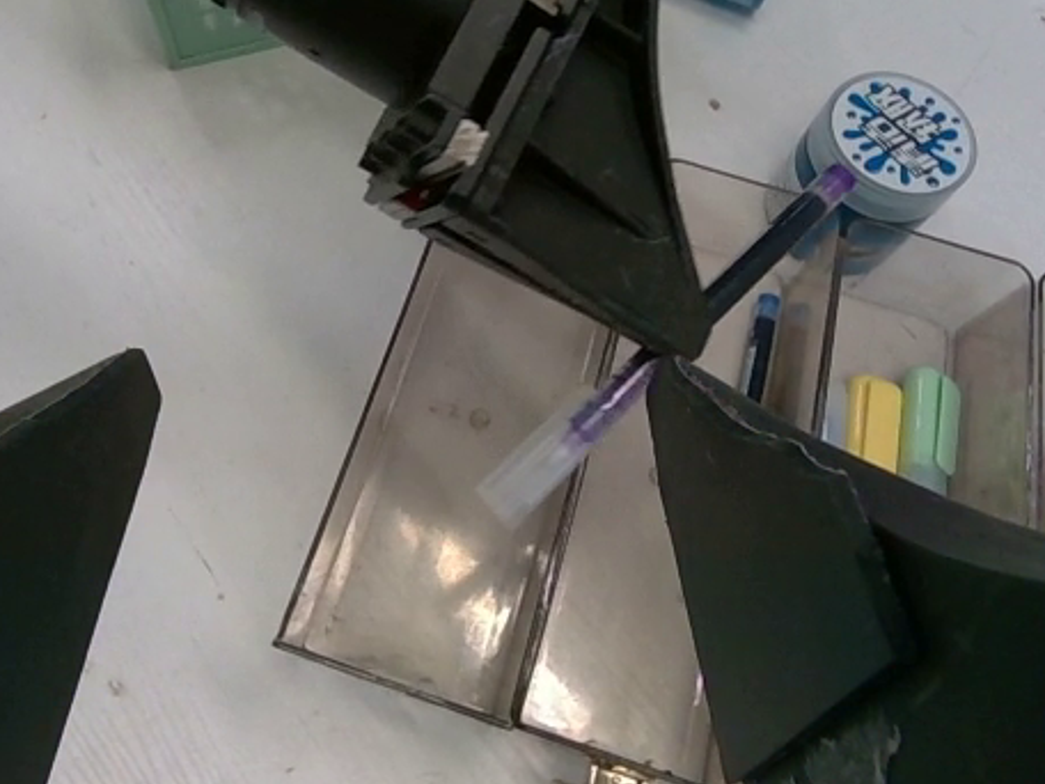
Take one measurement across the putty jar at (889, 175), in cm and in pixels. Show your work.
Physical size ≈ 6.2 cm
Edge pixels: (824, 106), (928, 216)
Apparent size = √((928 − 824)² + (216 − 106)²) = 151 px
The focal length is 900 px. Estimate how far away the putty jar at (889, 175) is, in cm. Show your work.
Distance = focal length × physical size ÷ apparent size = 900 × 6.2 ÷ 151 = 37.0 cm
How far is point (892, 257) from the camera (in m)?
0.382
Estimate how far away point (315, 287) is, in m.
0.405
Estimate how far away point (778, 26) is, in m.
0.484
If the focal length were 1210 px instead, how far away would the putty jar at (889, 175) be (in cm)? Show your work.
Distance = focal length × physical size ÷ apparent size = 1210 × 6.2 ÷ 151 = 49.7 cm
